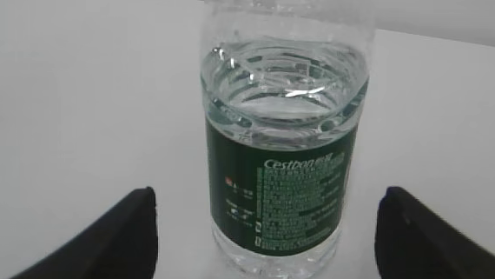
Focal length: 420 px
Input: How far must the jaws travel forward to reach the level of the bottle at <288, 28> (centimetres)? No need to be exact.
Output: 30
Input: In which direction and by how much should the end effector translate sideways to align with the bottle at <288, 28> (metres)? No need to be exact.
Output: 0.03 right
